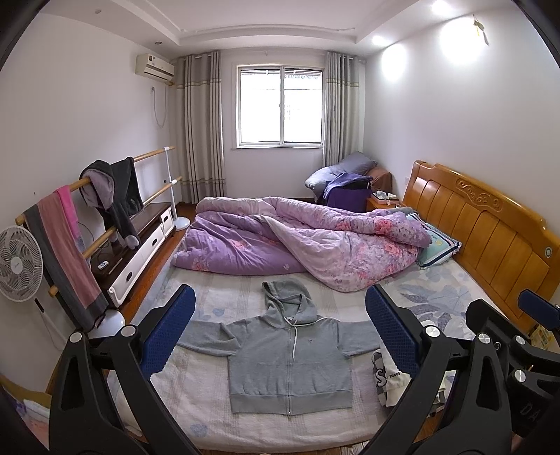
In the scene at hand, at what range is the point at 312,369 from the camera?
67.1 centimetres

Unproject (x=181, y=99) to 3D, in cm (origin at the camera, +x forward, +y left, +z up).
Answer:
(269.3, 154.8, 195.9)

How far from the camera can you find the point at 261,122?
321.2 centimetres

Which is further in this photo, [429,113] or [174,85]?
[174,85]

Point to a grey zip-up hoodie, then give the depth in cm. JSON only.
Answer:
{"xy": [289, 357], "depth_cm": 72.1}

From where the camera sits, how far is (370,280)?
3.532 ft

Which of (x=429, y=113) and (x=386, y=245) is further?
(x=429, y=113)

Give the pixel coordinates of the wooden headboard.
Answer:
(490, 228)

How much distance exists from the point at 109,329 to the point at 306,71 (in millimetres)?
4114

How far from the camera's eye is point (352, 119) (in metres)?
3.040

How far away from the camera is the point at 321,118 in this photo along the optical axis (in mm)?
3143

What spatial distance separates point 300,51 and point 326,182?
2227mm

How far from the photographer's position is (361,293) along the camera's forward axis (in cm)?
105.4

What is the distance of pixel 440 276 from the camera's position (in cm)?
109.8

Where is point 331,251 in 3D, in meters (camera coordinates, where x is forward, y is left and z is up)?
(1.186, -0.289, -0.150)

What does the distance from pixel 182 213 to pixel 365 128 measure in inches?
128.49

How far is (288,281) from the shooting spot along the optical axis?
109.8 centimetres

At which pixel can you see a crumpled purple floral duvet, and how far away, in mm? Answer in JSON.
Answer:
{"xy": [308, 242], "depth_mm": 1225}

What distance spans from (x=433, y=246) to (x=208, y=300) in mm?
1496

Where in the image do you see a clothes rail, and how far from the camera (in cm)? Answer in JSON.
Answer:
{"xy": [104, 238], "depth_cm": 123.6}

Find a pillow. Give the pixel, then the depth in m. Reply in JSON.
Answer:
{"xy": [438, 245], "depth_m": 1.246}

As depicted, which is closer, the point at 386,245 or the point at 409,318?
the point at 409,318
